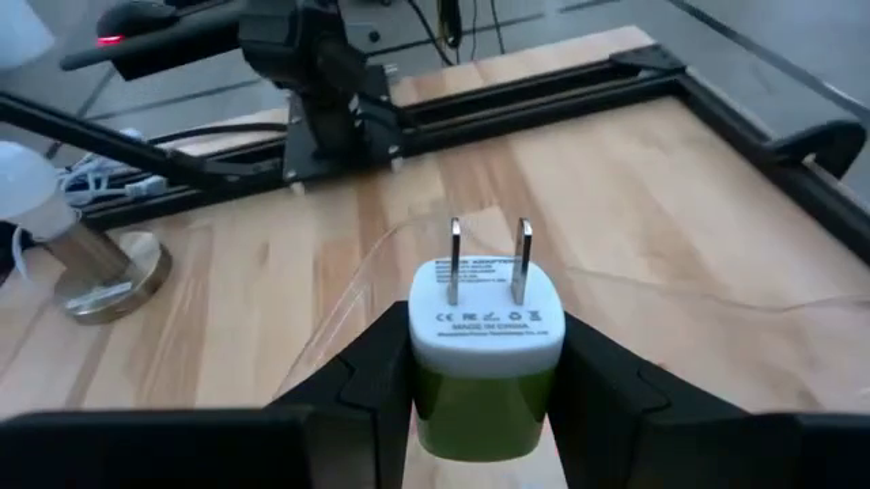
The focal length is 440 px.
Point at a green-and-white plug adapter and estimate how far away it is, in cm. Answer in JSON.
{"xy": [485, 338], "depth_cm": 8.1}
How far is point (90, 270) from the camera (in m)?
0.382
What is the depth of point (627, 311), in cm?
31.5
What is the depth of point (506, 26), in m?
2.663
